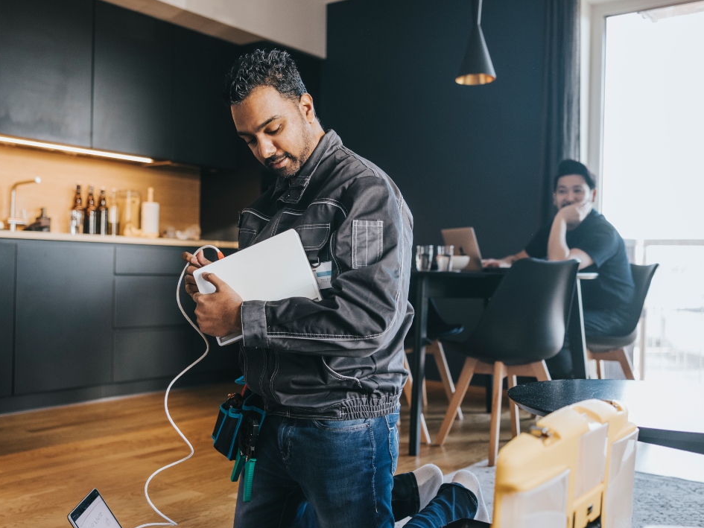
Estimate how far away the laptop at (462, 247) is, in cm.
345.7
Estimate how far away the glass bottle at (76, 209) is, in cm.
421.5
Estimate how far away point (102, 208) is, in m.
4.340
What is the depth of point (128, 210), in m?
4.602
